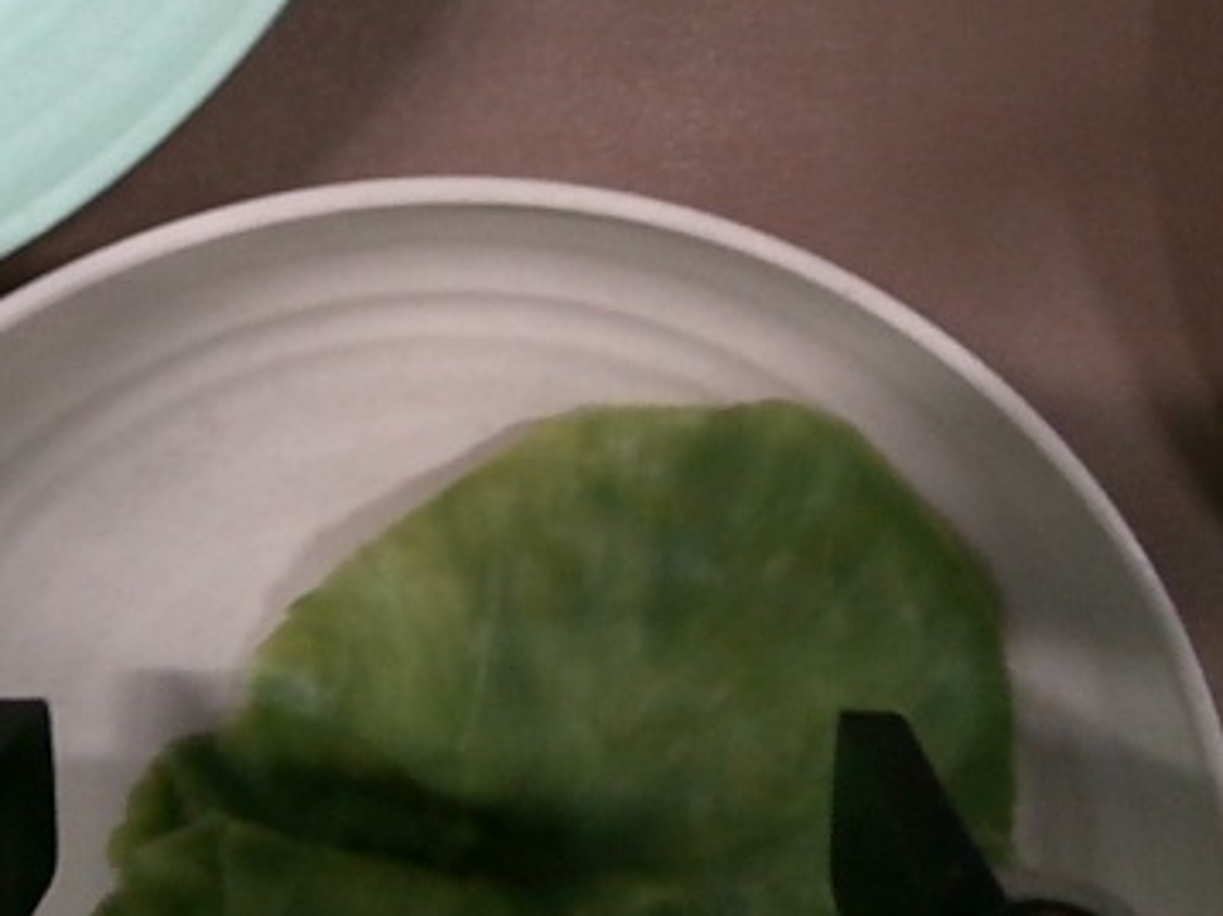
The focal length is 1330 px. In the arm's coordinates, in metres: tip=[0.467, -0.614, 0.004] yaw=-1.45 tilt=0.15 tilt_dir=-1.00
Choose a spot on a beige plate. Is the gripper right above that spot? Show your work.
Beige plate: pixel (452, 264)
Spot straight below the gripper: (446, 775)
Error right in the image ≈ 0.001 m
Error up in the image ≈ 0.063 m
Image right, in the arm's axes = (cos(yaw), sin(yaw)) = (cos(-1.45), sin(-1.45)) = (0.121, -0.993)
Image up, in the arm's axes = (-sin(yaw), cos(yaw)) = (0.993, 0.121)
Move = error right * image right + error up * image up = 0.001 * (0.121, -0.993) + 0.063 * (0.993, 0.121) = (0.063, 0.007) m
Target = tip + move = (0.467, -0.614) + (0.063, 0.007) = (0.530, -0.607) m
Length of the move = sqrt(0.063^2 + 0.007^2) = 0.063 m
Lined up (within 0.02 m)? 0.063 >= 0.02, so no
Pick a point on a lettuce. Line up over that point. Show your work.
Lettuce: pixel (592, 705)
Spot straight below the gripper: (446, 775)
Error right in the image ≈ 0.016 m
Error up in the image ≈ 0.010 m
Image right, in the arm's axes = (cos(yaw), sin(yaw)) = (cos(-1.45), sin(-1.45)) = (0.121, -0.993)
Image up, in the arm's axes = (-sin(yaw), cos(yaw)) = (0.993, 0.121)
Move = error right * image right + error up * image up = 0.016 * (0.121, -0.993) + 0.010 * (0.993, 0.121) = (0.012, -0.015) m
Target = tip + move = (0.467, -0.614) + (0.012, -0.015) = (0.479, -0.629) m
Length of the move = sqrt(0.012^2 + (-0.015)^2) = 0.019 m
Already lined up (within 0.02 m)? 0.019 < 0.02, so yes
